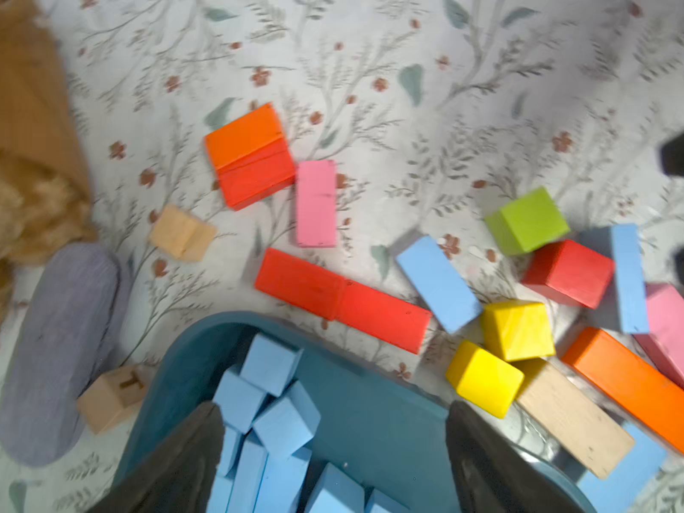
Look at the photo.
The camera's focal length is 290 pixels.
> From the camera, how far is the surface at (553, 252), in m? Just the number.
0.178
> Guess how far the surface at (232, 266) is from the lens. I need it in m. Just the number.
0.223
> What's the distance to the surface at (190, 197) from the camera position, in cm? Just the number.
23.0
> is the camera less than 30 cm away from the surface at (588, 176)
Yes.
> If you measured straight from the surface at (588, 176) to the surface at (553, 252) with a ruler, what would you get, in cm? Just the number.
6.0
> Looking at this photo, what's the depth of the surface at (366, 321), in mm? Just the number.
191
